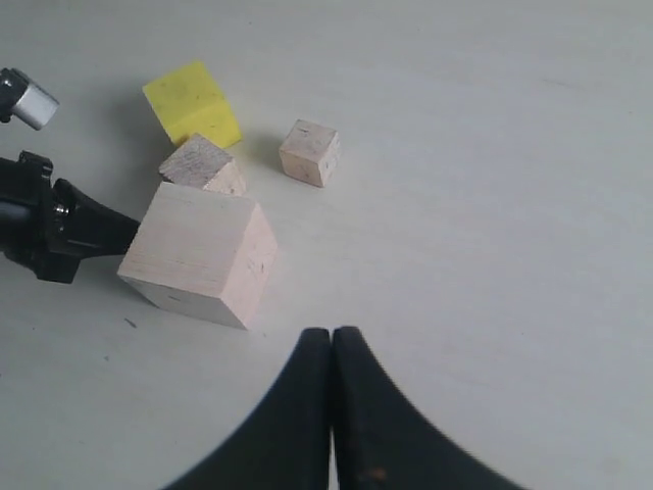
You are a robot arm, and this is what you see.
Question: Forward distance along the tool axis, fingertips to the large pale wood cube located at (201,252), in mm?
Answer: 226 mm.

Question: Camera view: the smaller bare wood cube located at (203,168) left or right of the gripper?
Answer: Left.

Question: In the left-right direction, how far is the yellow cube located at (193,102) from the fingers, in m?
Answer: Left by 0.116 m.

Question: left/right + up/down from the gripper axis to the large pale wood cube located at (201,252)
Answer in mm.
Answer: Left by 86 mm, then down by 68 mm.

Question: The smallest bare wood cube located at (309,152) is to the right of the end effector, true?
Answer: No.

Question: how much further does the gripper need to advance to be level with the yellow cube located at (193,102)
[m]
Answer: 0.364 m.

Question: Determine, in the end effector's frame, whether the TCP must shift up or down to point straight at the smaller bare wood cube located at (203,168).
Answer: Down.

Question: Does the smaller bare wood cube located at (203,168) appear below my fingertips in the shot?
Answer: No.

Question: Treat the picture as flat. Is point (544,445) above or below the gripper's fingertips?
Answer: Below.

